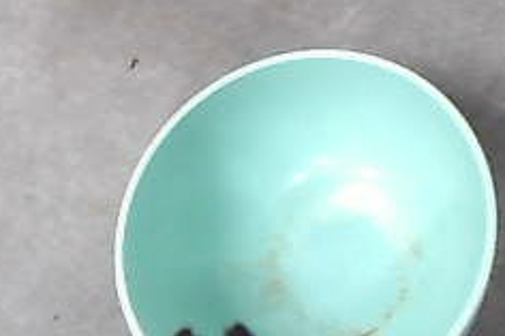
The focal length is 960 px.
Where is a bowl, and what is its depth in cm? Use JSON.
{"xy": [307, 206], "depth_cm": 35.0}
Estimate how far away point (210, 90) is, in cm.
32.5
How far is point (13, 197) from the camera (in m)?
0.407
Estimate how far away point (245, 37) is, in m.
0.398
